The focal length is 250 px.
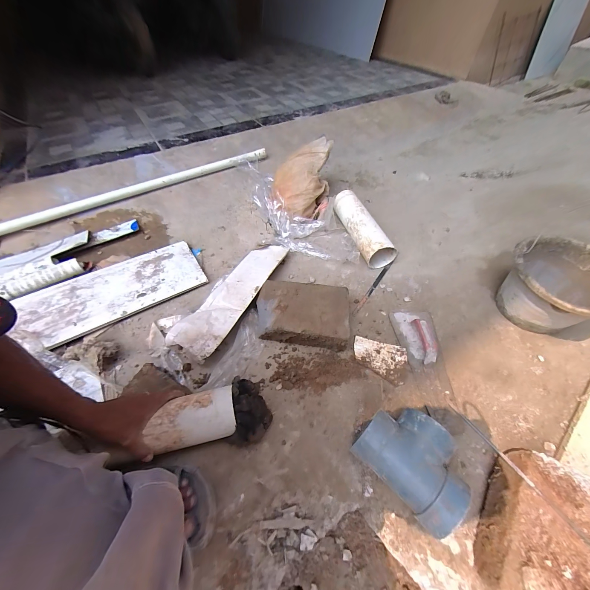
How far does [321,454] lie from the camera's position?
47.7 centimetres

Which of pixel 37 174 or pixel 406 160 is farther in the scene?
pixel 406 160

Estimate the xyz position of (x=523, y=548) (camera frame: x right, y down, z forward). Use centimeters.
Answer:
(30.9, 34.2, 33.7)

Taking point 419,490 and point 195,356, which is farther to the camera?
point 195,356

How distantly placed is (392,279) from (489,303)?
0.855ft

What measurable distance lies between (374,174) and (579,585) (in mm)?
1239

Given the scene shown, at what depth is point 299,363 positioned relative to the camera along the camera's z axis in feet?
1.94

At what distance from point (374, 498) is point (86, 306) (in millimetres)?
815

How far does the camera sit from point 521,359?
595mm

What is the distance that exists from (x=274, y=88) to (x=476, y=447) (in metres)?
2.05

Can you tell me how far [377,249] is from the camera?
2.377ft

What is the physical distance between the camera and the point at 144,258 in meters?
0.78

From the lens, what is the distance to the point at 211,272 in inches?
30.64

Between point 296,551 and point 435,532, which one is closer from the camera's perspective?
point 435,532

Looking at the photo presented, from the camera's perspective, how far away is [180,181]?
982 millimetres

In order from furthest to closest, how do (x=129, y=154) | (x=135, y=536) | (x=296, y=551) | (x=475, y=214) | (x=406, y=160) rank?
(x=406, y=160), (x=129, y=154), (x=475, y=214), (x=296, y=551), (x=135, y=536)

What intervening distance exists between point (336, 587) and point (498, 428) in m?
0.45

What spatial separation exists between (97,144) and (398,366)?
5.098 feet

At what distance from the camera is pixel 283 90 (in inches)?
64.37

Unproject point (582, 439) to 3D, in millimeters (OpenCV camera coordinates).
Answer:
(542, 272, 471)

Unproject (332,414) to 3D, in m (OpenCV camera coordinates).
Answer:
(0.078, 0.250, 0.522)

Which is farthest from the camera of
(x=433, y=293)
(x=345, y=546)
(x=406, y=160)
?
(x=406, y=160)

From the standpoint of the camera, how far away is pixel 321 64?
187.0cm
